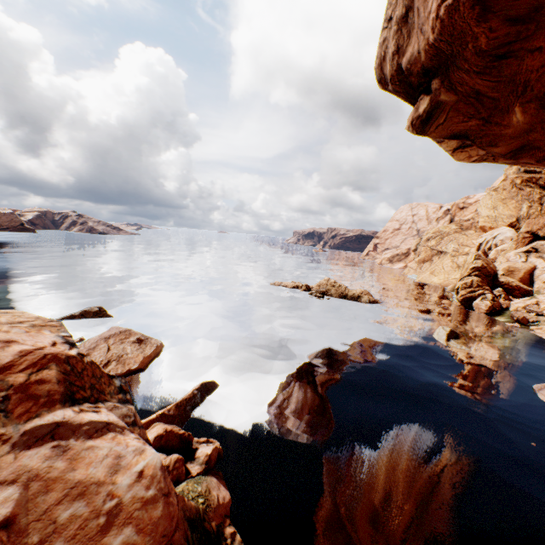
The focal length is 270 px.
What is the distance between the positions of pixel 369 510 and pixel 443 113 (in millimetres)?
22866

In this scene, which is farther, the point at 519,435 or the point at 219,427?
the point at 519,435

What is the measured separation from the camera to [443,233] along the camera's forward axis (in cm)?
7650

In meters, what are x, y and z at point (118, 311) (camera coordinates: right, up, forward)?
(-14.91, -3.76, 26.44)

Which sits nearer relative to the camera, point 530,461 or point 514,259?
point 530,461

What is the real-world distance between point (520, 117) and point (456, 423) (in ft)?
60.1

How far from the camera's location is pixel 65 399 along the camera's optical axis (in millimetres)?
4633

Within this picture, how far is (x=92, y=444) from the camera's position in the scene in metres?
4.25

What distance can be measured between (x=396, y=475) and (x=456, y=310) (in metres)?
36.2

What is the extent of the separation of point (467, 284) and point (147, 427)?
44580 millimetres

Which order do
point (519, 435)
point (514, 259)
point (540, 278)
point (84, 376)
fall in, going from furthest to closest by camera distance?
point (514, 259)
point (540, 278)
point (519, 435)
point (84, 376)

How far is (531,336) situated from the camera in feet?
97.9

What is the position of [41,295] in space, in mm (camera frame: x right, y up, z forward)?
(-24644, -2496, 29047)

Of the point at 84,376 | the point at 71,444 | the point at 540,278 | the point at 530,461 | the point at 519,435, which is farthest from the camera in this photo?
the point at 540,278

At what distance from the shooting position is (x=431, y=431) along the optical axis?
1330 centimetres

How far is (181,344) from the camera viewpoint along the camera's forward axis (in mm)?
20391

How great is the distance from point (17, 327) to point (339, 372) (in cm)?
1699

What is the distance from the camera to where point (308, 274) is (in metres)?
61.7

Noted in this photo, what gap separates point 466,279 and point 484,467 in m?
36.4

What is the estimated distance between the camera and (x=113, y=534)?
366 cm

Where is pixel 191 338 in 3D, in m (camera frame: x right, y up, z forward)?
(-6.44, -5.23, 21.58)

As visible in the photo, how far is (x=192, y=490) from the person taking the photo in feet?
27.0

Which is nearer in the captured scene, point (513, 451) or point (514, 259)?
point (513, 451)
